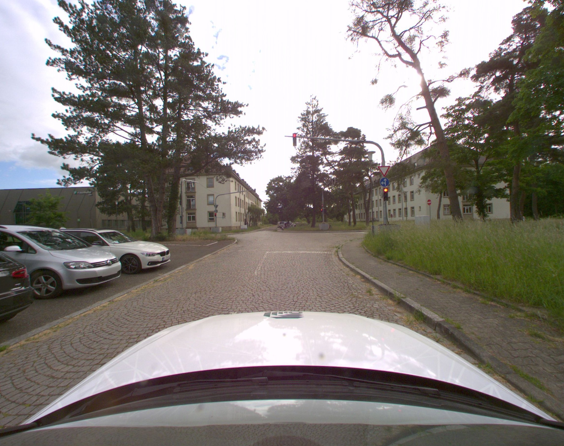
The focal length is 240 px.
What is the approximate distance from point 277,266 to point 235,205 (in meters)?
46.8

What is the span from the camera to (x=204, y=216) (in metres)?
48.9

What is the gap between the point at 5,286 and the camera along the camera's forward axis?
3.43 m

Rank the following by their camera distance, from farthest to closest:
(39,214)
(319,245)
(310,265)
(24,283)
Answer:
(39,214) → (319,245) → (310,265) → (24,283)

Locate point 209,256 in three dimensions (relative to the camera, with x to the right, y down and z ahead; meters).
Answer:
(-3.76, 1.71, 12.31)

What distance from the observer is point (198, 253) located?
1291 cm

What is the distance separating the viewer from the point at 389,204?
216 feet

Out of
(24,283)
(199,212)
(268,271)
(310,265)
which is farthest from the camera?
(199,212)

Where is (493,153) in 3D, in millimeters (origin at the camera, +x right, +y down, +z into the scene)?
(20494, -6622, 23220)

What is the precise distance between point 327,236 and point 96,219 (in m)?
50.1

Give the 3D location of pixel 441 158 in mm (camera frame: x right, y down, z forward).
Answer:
(10729, -4276, 16039)

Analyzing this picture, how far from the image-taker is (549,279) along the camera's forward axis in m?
3.74

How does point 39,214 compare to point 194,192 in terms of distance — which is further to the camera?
point 194,192

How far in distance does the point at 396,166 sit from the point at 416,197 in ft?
129

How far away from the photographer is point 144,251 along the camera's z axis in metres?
7.82

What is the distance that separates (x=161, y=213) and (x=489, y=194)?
31.3m

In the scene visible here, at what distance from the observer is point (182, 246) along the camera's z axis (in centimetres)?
1654

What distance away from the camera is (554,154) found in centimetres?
3211

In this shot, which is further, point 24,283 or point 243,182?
point 243,182

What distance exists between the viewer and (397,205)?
202 feet

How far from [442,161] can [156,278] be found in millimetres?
17846

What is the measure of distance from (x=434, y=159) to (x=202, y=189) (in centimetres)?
4186

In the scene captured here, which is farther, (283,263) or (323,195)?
(323,195)
